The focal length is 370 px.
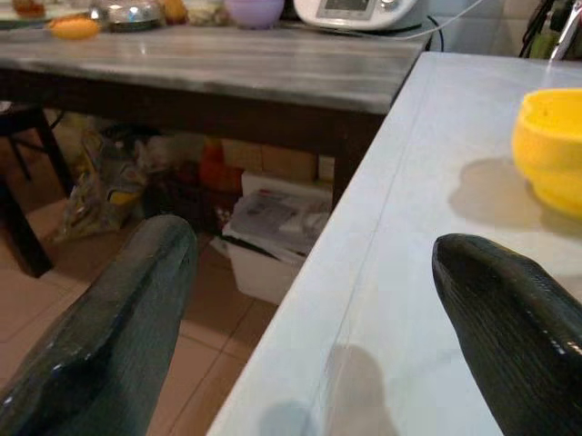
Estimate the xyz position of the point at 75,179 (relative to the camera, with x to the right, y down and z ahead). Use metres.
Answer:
(-0.870, -0.146, 1.480)

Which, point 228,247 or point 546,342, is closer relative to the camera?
point 546,342

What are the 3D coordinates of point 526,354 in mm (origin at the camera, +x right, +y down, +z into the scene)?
(41, 24, 65)

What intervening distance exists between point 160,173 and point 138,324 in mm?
1331

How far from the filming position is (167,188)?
131.5 centimetres

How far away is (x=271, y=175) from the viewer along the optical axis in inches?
43.17

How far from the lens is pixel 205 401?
33.35 inches

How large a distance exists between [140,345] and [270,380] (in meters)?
0.081

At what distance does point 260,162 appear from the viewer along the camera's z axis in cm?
109.5

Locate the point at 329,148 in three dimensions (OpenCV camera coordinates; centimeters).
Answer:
(4.6, -8.7, 47.8)

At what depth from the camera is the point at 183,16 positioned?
0.909 m

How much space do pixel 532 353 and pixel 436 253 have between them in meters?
0.040

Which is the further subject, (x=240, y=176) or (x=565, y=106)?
(x=240, y=176)

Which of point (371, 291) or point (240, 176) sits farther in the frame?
point (240, 176)

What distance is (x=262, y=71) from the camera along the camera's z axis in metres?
0.519

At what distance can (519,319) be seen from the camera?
0.067m

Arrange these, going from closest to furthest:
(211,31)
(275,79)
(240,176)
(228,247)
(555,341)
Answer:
(555,341) → (275,79) → (211,31) → (228,247) → (240,176)

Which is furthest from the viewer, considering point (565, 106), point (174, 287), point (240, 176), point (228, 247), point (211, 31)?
point (240, 176)

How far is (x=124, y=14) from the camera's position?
81.8cm

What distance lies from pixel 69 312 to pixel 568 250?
0.759 feet

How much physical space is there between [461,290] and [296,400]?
0.074 metres

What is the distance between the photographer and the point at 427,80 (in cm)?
49.2

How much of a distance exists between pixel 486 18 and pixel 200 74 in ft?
2.463
